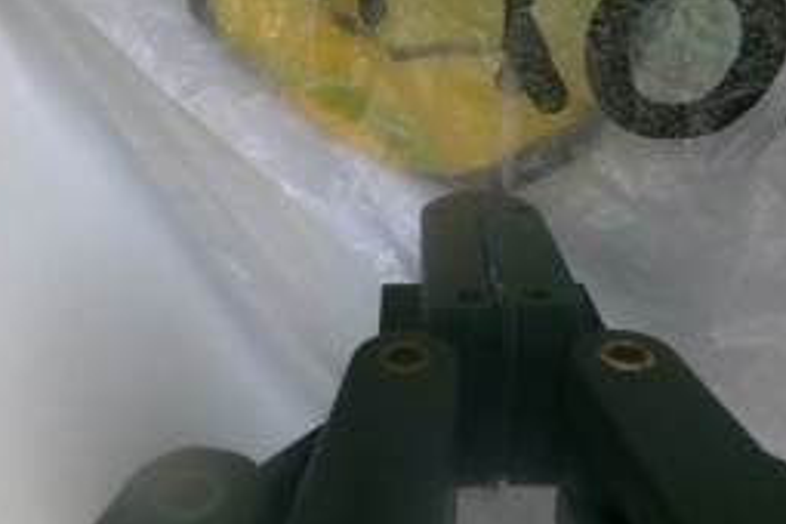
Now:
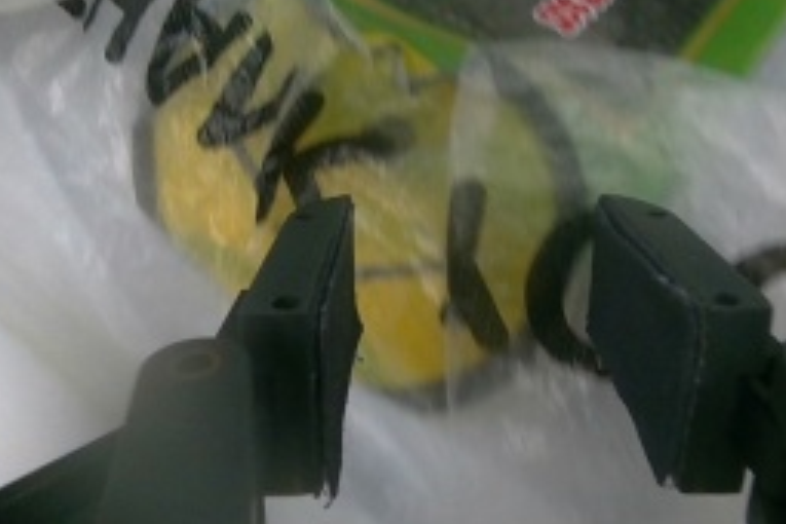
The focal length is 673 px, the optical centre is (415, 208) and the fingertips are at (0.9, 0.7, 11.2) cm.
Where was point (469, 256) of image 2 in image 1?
[526, 12]
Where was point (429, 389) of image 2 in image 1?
[484, 169]
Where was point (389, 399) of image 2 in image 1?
[440, 183]
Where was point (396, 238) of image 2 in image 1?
[456, 11]
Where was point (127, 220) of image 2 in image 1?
[176, 20]
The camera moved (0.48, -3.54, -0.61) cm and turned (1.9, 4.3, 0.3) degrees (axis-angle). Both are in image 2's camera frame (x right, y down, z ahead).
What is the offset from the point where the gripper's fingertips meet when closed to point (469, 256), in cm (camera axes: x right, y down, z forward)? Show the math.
Same point in image 1: (526, 12)
Lens distortion: small
Corrected for the turn = (526, 12) rotated by (-1.9, -4.3, -0.3) degrees = (473, 37)
Shift in y = 37 - 256 = -219 px
Pixels from centre = 37 - 208 = -171 px
Depth = (focal length * move down - pixels from centre * move ahead) / shift = (673 * (-3.54) - (-171) * (-0.61)) / (-219) = (-2382.42 - 104.31) / (-219) = -2486.73 / (-219) = 11.4 cm
Right of the camera = (x - centre x) * depth / focal length = (469 - 415) * 11.4 / 673 = 0.9 cm
Down from the camera = (y - centre y) * depth / focal length = (256 - 208) * 11.4 / 673 = 0.8 cm
Offset = (right, down, depth) - fingertips = (0.9, 0.8, 11.4) - (0.9, 0.7, 11.2) = (0.0, 0.1, 0.2) cm
Is that point where the fingertips would close? yes
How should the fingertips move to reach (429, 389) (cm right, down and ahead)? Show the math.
Same point in image 1: (484, 169)
Lens distortion: small
Corrected for the turn = (484, 169) rotated by (-1.9, -4.3, -0.3) degrees = (433, 191)
Shift in y = 191 - 389 = -198 px
Pixels from centre = 191 - 208 = -17 px
Depth = (focal length * move down - pixels from centre * move ahead) / shift = (673 * (-3.54) - (-17) * (-0.61)) / (-198) = (-2382.42 - 10.37) / (-198) = -2392.79 / (-198) = 12.1 cm
Right of the camera = (x - centre x) * depth / focal length = (429 - 415) * 12.1 / 673 = 0.3 cm
Down from the camera = (y - centre y) * depth / focal length = (389 - 208) * 12.1 / 673 = 3.3 cm
Offset = (right, down, depth) - fingertips = (0.3, 3.3, 12.1) - (0.9, 0.7, 11.2) = (-0.6, 2.6, 0.9) cm
Is that point where the fingertips would close? no
